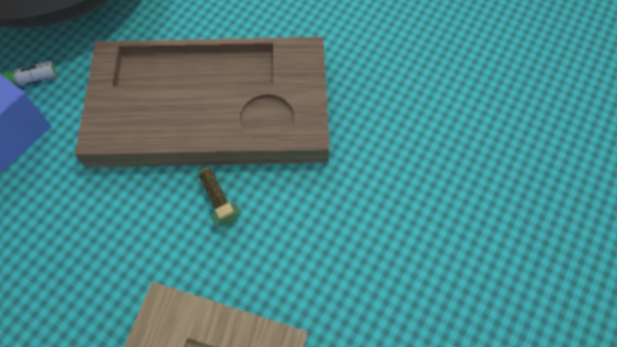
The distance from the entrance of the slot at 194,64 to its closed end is 0.01 m.
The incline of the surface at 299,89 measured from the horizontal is 0°.
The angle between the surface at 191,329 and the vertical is 89°.
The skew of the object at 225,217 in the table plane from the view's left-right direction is 62°.
